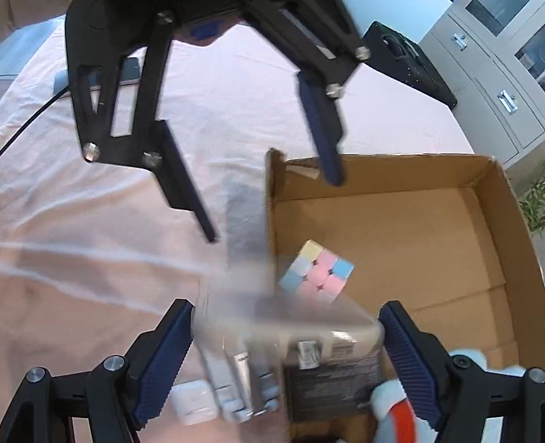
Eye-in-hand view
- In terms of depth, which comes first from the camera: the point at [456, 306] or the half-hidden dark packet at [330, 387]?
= half-hidden dark packet at [330, 387]
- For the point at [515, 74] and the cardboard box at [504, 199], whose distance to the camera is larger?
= point at [515, 74]
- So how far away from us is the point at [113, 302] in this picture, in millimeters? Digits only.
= 260
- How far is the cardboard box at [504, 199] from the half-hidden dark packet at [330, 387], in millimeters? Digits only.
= 352
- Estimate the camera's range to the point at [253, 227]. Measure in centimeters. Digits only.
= 35.9
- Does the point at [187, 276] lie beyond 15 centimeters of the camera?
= Yep
